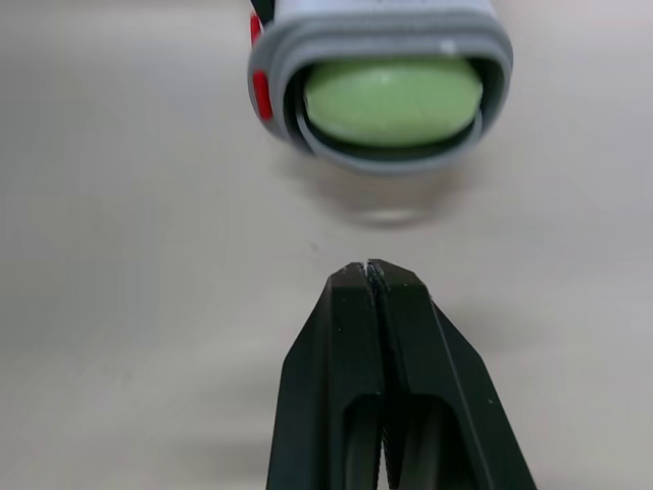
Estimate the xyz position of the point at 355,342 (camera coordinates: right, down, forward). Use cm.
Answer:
(0.4, 1.5, 6.4)

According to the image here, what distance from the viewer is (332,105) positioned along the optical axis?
96 millimetres

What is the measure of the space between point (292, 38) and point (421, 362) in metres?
0.075

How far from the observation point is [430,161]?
0.340ft

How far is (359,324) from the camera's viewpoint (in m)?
0.067

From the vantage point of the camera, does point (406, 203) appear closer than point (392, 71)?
No

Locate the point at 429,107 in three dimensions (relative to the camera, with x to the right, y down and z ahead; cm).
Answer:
(2.4, -3.3, 9.5)

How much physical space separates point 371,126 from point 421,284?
4.3 cm

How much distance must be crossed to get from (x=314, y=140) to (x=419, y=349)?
0.063 metres

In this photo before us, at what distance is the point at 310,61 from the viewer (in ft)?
0.298

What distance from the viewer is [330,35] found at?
0.289 feet

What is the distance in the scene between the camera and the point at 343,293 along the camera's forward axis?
0.239 feet

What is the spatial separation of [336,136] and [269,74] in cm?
2.2

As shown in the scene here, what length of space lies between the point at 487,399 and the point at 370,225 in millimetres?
85

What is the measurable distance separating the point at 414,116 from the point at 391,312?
0.169ft

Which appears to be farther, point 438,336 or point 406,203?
point 406,203

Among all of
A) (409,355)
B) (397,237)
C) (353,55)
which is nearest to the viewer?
(409,355)

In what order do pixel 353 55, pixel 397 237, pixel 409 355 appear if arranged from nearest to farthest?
1. pixel 409 355
2. pixel 353 55
3. pixel 397 237

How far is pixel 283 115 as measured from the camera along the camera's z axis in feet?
0.341

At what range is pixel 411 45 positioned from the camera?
0.290 ft

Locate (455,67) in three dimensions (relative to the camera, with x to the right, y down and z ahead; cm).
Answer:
(3.0, -4.2, 9.4)

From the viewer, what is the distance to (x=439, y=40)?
89 mm
